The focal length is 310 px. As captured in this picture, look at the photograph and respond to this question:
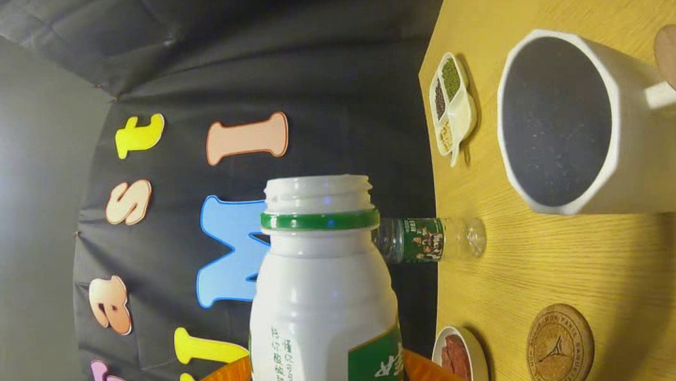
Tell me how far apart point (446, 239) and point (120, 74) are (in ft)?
4.493

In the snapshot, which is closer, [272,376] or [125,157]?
[272,376]

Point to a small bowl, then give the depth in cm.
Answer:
[458, 356], 34.5 cm

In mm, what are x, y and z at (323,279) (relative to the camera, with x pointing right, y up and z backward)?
(-4, -28, -82)

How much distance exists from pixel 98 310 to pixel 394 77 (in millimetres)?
1484

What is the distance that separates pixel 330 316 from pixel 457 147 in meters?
0.458

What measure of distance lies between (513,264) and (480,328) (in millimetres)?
133

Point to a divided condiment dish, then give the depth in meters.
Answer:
[452, 107], 0.484 meters

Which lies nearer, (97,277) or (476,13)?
(476,13)

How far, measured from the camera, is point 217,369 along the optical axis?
2.419 ft

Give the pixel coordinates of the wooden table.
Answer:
(667, 273)

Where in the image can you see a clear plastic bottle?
[432, 240]

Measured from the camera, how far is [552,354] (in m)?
0.182

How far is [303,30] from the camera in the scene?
0.888 meters

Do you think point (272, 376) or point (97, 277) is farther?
point (97, 277)

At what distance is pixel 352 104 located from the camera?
3.201 ft

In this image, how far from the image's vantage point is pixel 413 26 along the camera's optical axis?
2.763ft

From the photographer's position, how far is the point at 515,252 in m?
0.306

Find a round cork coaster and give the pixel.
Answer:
(560,348)

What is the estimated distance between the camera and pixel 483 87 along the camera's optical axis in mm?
377

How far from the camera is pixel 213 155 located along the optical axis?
0.988 m

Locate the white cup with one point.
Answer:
(601, 127)

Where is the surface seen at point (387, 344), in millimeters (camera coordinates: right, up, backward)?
(15, -53, -82)
